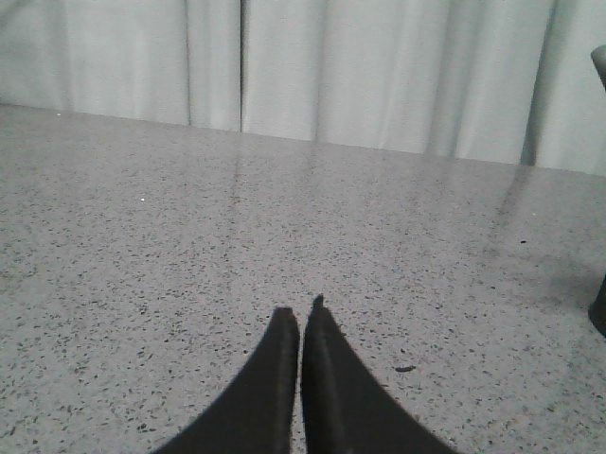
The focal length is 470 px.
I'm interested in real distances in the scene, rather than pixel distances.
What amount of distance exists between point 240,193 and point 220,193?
0.02 metres

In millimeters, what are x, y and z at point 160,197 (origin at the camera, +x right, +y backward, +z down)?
(-126, -411, -10)

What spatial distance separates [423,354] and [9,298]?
229 mm

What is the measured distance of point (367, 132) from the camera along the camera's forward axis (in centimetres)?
65.7

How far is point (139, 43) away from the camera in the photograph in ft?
1.98

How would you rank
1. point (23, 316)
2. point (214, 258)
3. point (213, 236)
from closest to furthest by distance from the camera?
point (23, 316), point (214, 258), point (213, 236)

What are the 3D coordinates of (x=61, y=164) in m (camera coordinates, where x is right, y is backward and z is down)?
(-0.235, -0.456, -0.043)

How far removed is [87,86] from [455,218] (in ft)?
1.65

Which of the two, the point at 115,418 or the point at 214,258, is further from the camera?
the point at 214,258

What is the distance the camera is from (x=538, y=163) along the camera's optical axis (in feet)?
2.21

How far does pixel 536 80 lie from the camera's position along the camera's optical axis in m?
0.65

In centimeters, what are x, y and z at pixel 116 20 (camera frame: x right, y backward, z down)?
(-23.6, -59.5, -23.7)

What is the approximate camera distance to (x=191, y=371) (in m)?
0.22

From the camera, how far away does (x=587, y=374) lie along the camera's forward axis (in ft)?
0.84

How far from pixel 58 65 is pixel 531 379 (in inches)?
25.32

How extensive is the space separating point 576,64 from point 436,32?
0.19 m

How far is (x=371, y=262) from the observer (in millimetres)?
344

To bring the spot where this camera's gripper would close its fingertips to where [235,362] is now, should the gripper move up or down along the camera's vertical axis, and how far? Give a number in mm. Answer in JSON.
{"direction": "down", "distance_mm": 44}

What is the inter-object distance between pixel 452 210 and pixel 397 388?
0.27 meters

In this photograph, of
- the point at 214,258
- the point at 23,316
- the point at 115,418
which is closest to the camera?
the point at 115,418

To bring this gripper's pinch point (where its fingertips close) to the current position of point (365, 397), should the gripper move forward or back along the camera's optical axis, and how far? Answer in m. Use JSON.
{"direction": "back", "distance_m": 0.040}

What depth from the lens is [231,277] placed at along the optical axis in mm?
304

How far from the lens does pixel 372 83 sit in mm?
630

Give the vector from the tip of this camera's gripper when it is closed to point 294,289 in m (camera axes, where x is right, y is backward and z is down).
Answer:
(-0.006, -0.182, 0.019)

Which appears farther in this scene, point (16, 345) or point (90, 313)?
point (90, 313)

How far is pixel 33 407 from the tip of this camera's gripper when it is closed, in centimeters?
14.6

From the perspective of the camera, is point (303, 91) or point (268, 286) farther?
point (303, 91)
